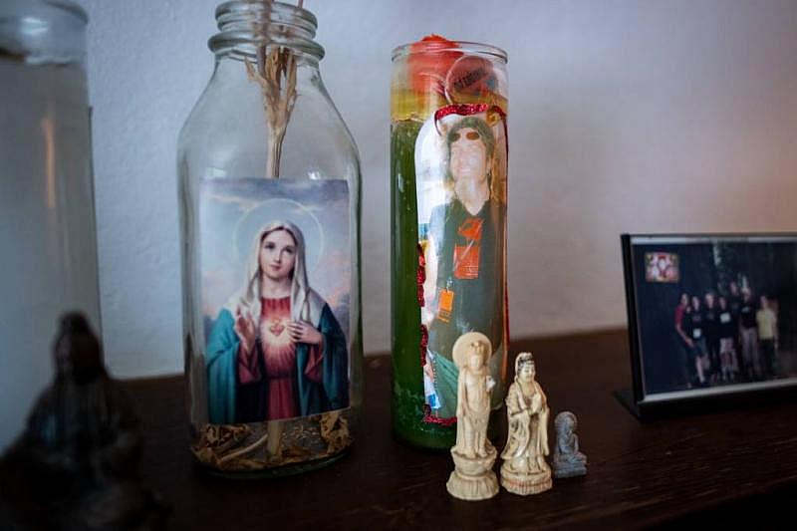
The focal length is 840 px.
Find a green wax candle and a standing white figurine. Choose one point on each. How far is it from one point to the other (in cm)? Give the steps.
Green wax candle: at (447, 231), depth ≈ 41.3 cm
Standing white figurine: at (473, 421), depth ≈ 38.0 cm
Offset across the image ≈ 8.8 cm
Depth offset = 41.3 − 38.0 = 3.3 cm
Straight-line distance = √(offset across the image² + depth offset²) = √(8.8² + 3.3²) = 9.4 cm
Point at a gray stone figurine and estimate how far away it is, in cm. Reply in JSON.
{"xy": [568, 447], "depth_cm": 40.3}
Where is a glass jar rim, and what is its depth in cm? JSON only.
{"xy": [453, 48], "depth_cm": 41.8}
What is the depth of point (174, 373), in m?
0.54
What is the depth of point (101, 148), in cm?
50.1
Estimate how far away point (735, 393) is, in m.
0.50
